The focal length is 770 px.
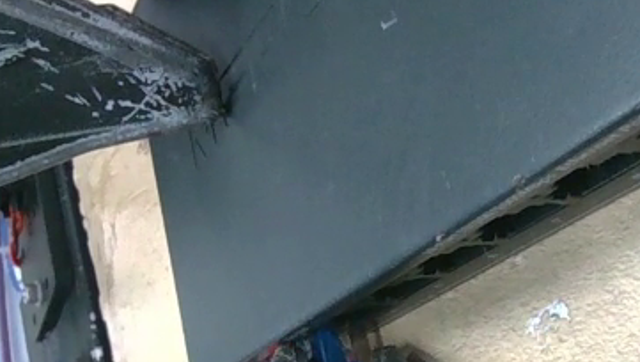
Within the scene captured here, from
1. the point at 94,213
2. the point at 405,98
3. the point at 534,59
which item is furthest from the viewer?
the point at 94,213

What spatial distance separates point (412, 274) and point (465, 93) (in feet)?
0.101

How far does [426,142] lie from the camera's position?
102mm

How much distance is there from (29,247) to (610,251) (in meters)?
0.360

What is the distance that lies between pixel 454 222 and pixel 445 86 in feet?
0.057

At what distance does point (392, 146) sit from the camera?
0.355ft

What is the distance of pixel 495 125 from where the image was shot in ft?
0.298

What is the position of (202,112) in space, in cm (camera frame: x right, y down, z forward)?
(-2.3, -1.3, 15.6)

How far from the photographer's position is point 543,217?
0.339 feet

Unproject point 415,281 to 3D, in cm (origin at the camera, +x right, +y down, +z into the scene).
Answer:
(1.5, 1.6, 12.2)

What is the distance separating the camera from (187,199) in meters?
0.173

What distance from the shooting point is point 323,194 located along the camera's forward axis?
12.4 cm

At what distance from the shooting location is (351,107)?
0.117 metres

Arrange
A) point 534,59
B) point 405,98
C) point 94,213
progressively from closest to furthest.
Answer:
point 534,59 < point 405,98 < point 94,213

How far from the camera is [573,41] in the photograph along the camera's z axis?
3.21 inches

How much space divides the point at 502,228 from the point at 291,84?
47 millimetres

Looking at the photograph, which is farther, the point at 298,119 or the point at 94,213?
the point at 94,213

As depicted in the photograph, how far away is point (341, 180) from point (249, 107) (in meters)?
0.035

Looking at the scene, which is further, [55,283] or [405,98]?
[55,283]

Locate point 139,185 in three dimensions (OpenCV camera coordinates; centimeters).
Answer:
(-6.6, 0.2, 28.9)

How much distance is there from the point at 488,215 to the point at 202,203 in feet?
0.282

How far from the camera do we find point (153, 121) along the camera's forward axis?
0.157m

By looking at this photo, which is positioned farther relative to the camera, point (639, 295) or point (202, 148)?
point (202, 148)
